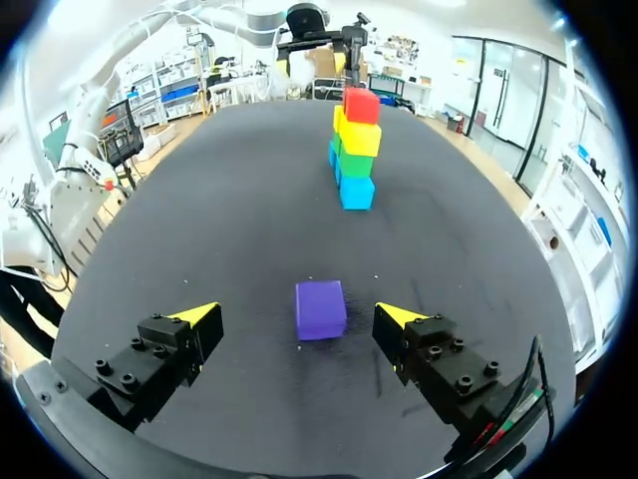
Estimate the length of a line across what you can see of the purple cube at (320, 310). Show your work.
True span ≈ 3.0 cm
Edge pixels: (295, 310), (346, 310)
Apparent span = 346 - 295 = 51 px
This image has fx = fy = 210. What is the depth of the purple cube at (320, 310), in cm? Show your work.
Distance = focal length · true span / apparent span = 210 · 3.0 / 51 = 12.4 cm
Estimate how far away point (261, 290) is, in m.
0.158
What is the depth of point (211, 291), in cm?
15.6
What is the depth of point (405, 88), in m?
3.238
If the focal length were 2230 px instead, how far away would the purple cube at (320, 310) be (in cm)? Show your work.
Distance = focal length · true span / apparent span = 2230 · 3.0 / 51 = 131.2 cm
